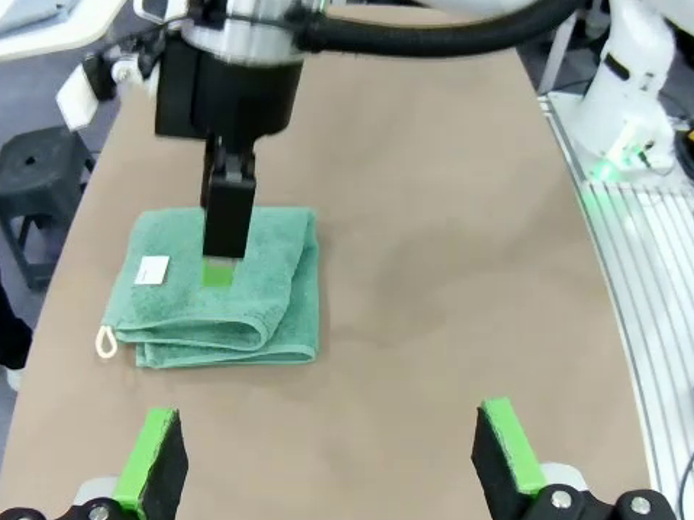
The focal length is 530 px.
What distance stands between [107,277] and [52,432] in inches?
6.84

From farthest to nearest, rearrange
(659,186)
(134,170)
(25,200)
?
(25,200)
(659,186)
(134,170)

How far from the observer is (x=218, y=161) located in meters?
0.320

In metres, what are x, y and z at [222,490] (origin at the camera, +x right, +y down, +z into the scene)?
(-0.101, 0.188, 0.394)

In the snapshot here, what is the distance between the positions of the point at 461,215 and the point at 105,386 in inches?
16.27

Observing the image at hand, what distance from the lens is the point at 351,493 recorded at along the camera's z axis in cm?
39.9

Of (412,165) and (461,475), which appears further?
(412,165)

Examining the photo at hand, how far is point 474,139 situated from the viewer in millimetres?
659

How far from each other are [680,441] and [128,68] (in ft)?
2.383

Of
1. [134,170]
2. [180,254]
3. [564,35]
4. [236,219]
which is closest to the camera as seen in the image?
[236,219]

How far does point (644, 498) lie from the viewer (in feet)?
0.294

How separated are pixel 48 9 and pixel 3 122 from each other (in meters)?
1.569

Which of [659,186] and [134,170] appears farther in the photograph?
[659,186]

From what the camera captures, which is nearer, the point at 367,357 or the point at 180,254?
the point at 367,357

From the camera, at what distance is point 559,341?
489 mm

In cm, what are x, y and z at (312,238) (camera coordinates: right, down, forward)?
(-3.6, -2.2, 53.9)

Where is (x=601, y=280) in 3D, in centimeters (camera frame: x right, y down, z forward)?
(28.2, 2.1, 53.6)

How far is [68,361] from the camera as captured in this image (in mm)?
452

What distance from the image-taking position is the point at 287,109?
0.328 m

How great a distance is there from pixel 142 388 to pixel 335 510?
7.97 inches

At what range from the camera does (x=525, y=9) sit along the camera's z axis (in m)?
0.246

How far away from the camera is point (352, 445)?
42.3 centimetres

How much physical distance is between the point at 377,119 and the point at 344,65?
0.135 metres
